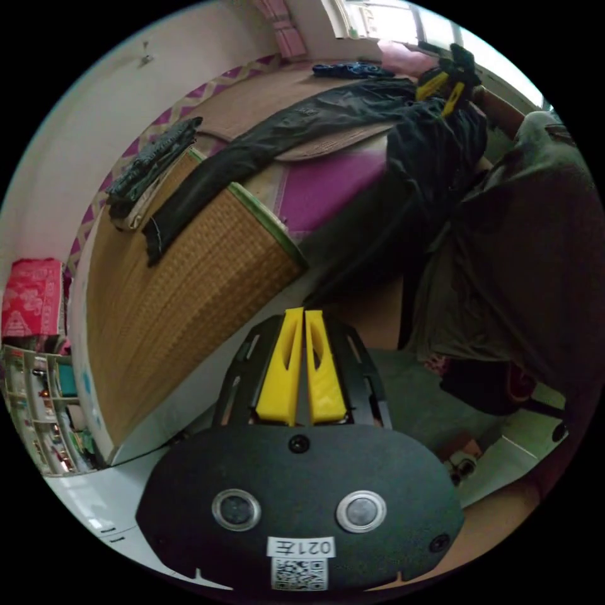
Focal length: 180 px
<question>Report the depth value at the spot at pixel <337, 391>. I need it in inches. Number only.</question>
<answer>2.7</answer>
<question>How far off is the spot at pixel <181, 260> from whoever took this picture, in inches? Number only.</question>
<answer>10.3</answer>
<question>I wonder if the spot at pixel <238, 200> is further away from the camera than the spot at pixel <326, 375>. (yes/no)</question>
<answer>Yes.</answer>
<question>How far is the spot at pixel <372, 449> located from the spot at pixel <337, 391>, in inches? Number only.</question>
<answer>1.1</answer>
